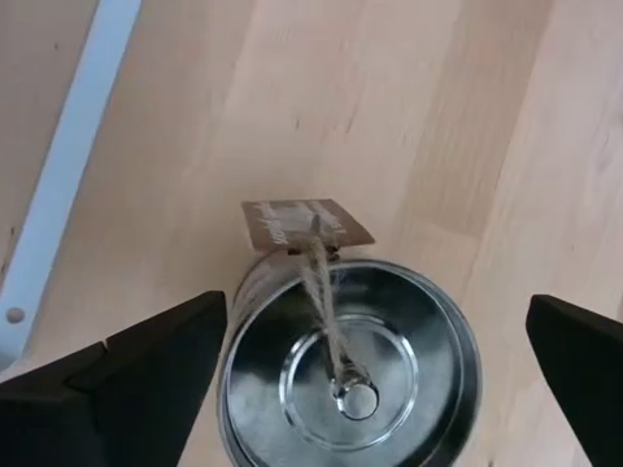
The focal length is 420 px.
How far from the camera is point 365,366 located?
0.401 ft

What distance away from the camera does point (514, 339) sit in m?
0.222

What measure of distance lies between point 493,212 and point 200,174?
15.0 centimetres

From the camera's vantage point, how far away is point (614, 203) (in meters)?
0.226

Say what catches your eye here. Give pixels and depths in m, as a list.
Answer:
- silver tin (349, 357): 0.119 m

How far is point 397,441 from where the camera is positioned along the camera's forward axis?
0.123m

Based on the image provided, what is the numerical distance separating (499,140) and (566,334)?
15.3 cm

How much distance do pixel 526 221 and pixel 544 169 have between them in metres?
0.030

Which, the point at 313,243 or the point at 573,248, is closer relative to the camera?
the point at 313,243

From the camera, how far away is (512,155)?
8.54 inches

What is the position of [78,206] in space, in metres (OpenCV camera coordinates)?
(-0.103, -0.012, 0.192)

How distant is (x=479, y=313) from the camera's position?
21.8cm

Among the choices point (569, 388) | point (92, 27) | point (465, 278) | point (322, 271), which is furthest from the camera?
point (465, 278)

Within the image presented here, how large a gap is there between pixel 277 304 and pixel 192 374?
36 millimetres

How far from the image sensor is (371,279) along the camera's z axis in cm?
12.2

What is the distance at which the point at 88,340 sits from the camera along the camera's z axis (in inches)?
7.68

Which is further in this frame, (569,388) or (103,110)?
(103,110)

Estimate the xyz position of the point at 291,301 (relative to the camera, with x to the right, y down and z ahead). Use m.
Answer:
(-0.006, 0.020, 0.122)
